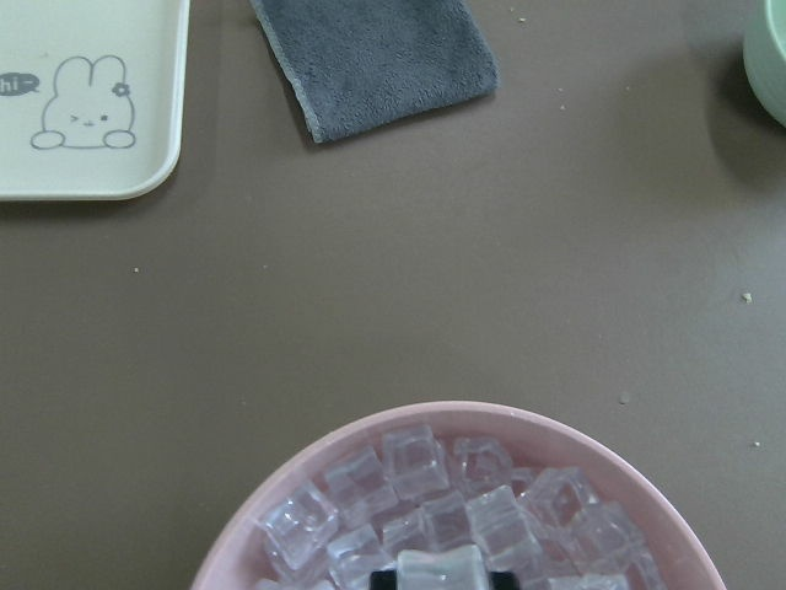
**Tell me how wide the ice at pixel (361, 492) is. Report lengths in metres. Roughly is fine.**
0.02 metres.

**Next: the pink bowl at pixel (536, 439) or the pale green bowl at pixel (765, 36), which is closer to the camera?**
The pink bowl.

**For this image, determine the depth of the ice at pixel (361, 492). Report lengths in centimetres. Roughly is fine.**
24 centimetres.

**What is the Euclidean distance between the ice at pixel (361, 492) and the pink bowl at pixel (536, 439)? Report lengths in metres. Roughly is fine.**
0.08 metres.

